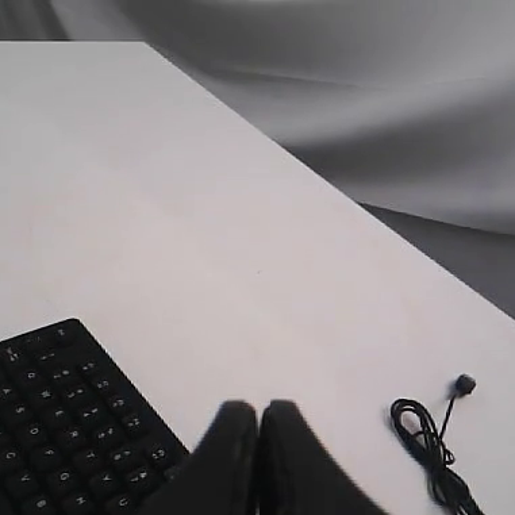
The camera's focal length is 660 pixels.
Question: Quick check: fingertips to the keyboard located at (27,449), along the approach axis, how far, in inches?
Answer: 10

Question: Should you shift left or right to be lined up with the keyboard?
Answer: left

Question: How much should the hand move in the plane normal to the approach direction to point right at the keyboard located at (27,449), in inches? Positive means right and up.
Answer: [-5, -6]

